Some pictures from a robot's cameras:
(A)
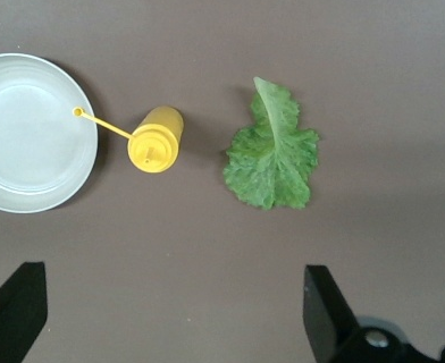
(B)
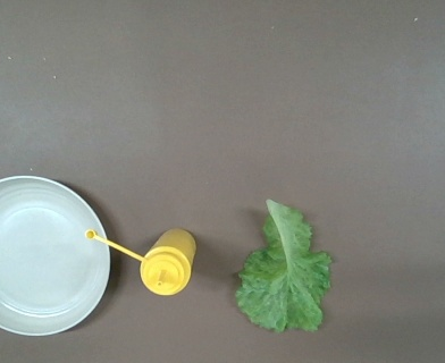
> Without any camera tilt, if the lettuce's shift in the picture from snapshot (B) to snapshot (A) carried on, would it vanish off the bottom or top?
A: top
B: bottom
A
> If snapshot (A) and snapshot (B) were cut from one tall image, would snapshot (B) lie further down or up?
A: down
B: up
B
